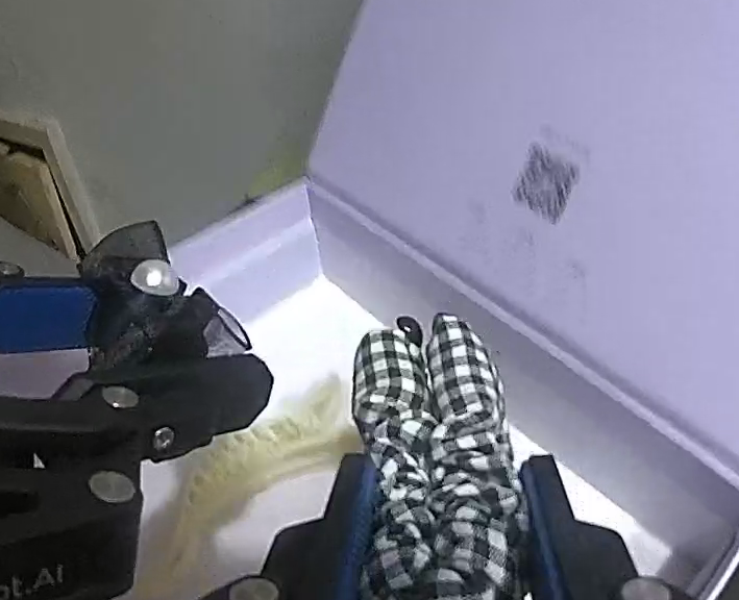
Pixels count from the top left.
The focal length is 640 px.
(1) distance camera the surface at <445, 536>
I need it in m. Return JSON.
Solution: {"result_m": 0.096}
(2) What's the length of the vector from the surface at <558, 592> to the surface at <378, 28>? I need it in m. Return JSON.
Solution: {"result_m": 0.221}
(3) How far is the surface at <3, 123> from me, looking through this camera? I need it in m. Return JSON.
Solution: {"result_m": 0.758}
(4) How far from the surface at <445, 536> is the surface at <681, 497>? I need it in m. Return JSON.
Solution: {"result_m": 0.121}
